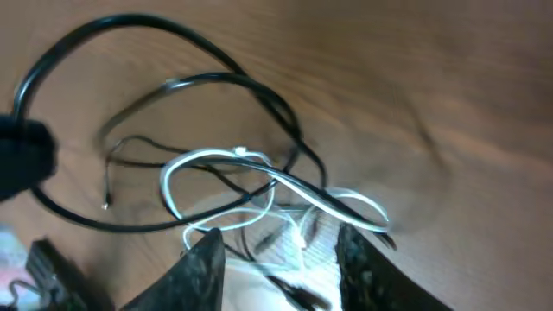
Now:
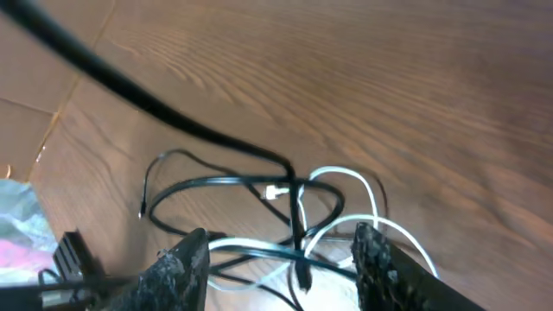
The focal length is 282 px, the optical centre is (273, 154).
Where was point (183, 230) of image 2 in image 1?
[150, 214]
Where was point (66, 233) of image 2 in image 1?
[34, 242]
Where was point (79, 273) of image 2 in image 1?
[53, 277]
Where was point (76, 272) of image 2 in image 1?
[50, 277]
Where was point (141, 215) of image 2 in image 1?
[107, 207]
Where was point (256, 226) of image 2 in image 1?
[217, 196]
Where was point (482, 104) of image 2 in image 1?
[408, 37]
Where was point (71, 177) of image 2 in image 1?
hidden
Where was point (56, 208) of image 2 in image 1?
[20, 221]
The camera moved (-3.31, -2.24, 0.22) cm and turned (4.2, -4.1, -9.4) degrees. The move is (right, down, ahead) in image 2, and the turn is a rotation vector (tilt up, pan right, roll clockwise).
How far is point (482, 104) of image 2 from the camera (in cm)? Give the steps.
Same point in image 1: (408, 37)
Lens distortion: small
Without the rotation = (408, 37) rotated by (-4.2, 4.1, 9.4) degrees = (446, 82)
Shift in x = 446 − 482 = -36 px
Pixels from centre = 446 − 273 = 173 px
Depth = (focal length × move right − pixels from centre × move ahead) / shift = (282 × (-3.31) − 173 × 0.22) / (-36) = (-933.42 − 38.06) / (-36) = -971.48 / (-36) = 27.0 cm
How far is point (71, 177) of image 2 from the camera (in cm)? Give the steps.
Same point in image 1: hidden, so can't triangulate
Estimated depth ≈ 65.3 cm
